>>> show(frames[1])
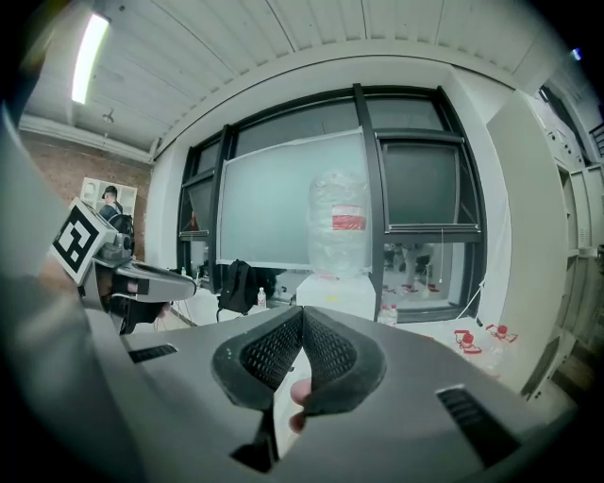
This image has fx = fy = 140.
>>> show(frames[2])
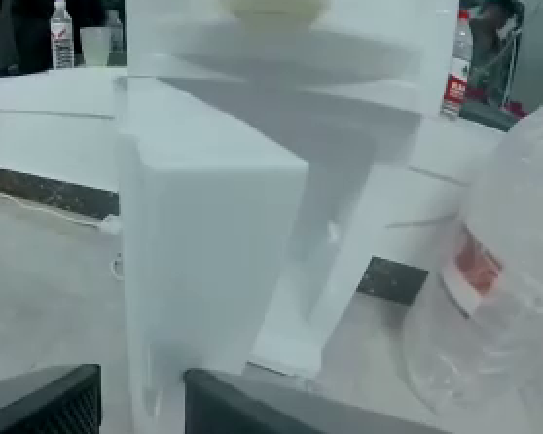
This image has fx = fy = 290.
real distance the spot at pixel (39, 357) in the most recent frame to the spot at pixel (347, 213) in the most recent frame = 49.1 cm
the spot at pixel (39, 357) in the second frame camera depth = 33.0 cm
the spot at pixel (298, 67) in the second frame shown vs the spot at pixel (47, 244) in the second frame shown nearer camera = the spot at pixel (298, 67) in the second frame shown
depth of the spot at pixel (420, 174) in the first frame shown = 92.3 cm
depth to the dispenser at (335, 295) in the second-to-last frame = 49.8 cm
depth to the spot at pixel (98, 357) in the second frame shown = 37.3 cm
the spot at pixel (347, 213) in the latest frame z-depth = 37.7 cm
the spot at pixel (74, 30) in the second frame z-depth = 77.0 cm
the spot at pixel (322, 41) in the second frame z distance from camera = 22.2 cm
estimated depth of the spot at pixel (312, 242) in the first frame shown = 59.8 cm
